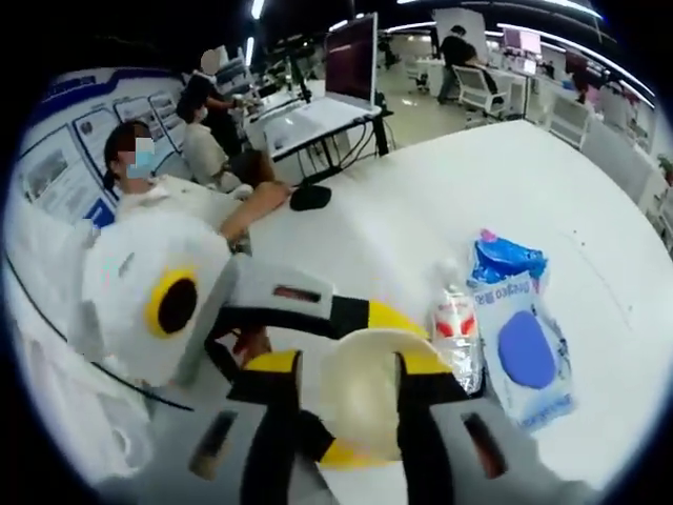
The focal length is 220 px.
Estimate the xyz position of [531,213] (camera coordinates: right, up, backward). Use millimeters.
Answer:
(383, 88, -330)

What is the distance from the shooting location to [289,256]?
15.95 inches

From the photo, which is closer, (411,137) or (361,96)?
(361,96)

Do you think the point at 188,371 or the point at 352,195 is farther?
the point at 352,195

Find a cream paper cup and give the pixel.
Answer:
[357, 398]

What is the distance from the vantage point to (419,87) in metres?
3.307

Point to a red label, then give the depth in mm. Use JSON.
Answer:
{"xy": [455, 331], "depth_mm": 206}

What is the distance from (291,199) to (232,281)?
414mm

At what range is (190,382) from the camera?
77mm

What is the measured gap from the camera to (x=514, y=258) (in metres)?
0.264

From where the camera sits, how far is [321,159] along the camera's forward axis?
6.521ft

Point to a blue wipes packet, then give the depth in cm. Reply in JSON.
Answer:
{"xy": [523, 352], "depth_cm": 18.0}

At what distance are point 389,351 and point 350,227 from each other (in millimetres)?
323

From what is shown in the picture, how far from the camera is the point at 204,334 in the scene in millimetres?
87

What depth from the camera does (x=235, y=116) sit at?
6.088 ft

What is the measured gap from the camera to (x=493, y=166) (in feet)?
1.440

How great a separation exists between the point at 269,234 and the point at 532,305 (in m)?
0.502

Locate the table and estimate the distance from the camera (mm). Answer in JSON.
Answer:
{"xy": [443, 200], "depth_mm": 403}

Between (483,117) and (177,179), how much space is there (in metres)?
3.384

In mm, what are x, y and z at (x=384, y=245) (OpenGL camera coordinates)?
(64, 17, -369)

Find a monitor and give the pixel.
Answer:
(351, 59)

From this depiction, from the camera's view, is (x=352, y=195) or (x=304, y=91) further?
(x=304, y=91)

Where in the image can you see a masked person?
(158, 184)
